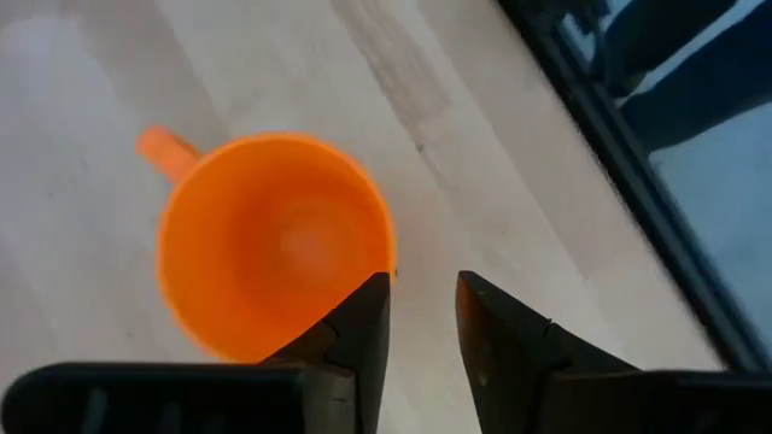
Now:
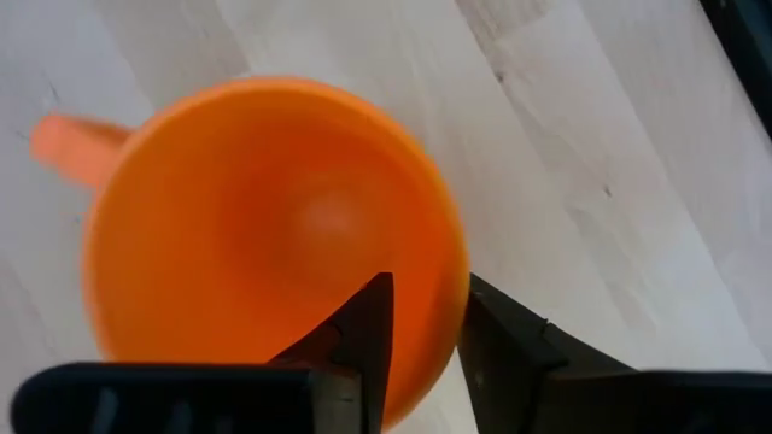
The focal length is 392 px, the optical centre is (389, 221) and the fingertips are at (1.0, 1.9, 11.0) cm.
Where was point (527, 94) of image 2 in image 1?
[440, 161]
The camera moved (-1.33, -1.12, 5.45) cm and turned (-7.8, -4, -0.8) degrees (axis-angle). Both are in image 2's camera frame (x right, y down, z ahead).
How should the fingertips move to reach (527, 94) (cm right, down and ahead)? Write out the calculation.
In image 1: (440, 161)
Lens distortion: small
Corrected for the turn = (440, 161) rotated by (7.8, 4, 0.8) degrees = (471, 105)
Disparity in x = 471 - 527 = -56 px
Pixels from centre = 471 - 389 = 82 px
Depth = (focal length * move right - pixels from centre * move ahead) / disparity = (392 * (-1.33) - 82 * 5.45) / (-56) = (-521.36 - 446.9) / (-56) = -968.26 / (-56) = 17.3 cm
Right of the camera = (x - centre x) * depth / focal length = (527 - 389) * 17.3 / 392 = 6.1 cm
Down from the camera = (y - centre y) * depth / focal length = (94 - 221) * 17.3 / 392 = -5.6 cm
Offset = (right, down, depth) - fingertips = (6.1, -5.6, 17.3) - (1.0, 1.9, 11.0) = (5.1, -7.5, 6.3) cm
Between the fingers? no
